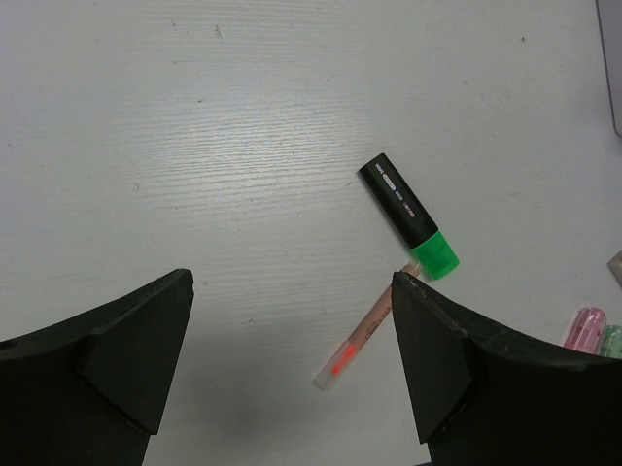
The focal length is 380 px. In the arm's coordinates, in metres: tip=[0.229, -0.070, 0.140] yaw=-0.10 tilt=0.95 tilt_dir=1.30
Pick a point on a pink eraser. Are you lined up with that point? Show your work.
Pink eraser: at (584, 328)
Spot straight below the gripper: (256, 267)
Error right in the picture ≈ 0.281 m
Error up in the picture ≈ -0.054 m
Picture right, in the arm's axes = (cos(yaw), sin(yaw)) = (cos(-0.10), sin(-0.10)) = (0.995, -0.100)
Picture up, in the arm's axes = (-sin(yaw), cos(yaw)) = (0.100, 0.995)
Move = error right × picture right + error up × picture up = 0.281 × (0.995, -0.100) + (-0.054) × (0.100, 0.995) = (0.274, -0.082) m
New position = tip + move = (0.229, -0.070) + (0.274, -0.082) = (0.503, -0.152) m
Length of the move = √(0.274² + (-0.082)²) = 0.286 m
Lined up (within 0.02 m)? 0.286 ≥ 0.02, so no
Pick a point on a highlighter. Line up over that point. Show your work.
Highlighter: at (408, 216)
Spot straight below the gripper: (256, 267)
Error right in the picture ≈ 0.112 m
Error up in the picture ≈ 0.038 m
Picture right, in the arm's axes = (cos(yaw), sin(yaw)) = (cos(-0.10), sin(-0.10)) = (0.995, -0.100)
Picture up, in the arm's axes = (-sin(yaw), cos(yaw)) = (0.100, 0.995)
Move = error right × picture right + error up × picture up = 0.112 × (0.995, -0.100) + 0.038 × (0.100, 0.995) = (0.115, 0.027) m
New position = tip + move = (0.229, -0.070) + (0.115, 0.027) = (0.344, -0.043) m
Length of the move = √(0.115² + 0.027²) = 0.118 m
Lined up to begin with (within 0.02 m)? 0.118 ≥ 0.02, so no
